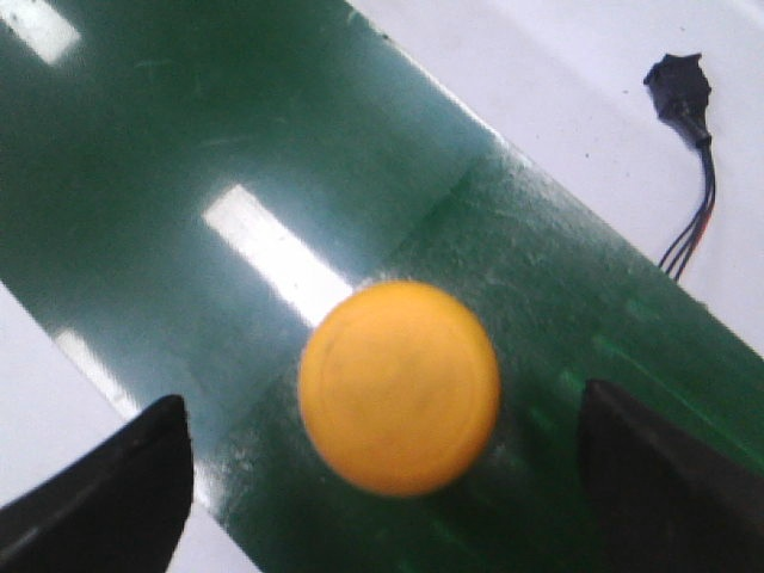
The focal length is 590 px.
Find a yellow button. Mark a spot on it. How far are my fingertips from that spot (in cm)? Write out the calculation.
Where the fingertips would meet: at (393, 434), depth: about 11.7 cm
Yellow button: at (399, 369), depth: about 12.2 cm
Ahead = object depth - fingertip depth = 12.2 - 11.7 = 0.5 cm
Right of the fingertips: about 0.1 cm
Down from the fingertips: about -1.2 cm
Straight-line distance = sqrt(ahead^2 + right^2 + down^2) = sqrt(0.5^2 + 0.1^2 + (-1.2)^2) = 1.3 cm
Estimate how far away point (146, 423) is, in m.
0.102
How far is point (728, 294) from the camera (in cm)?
24.9
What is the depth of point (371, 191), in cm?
19.0
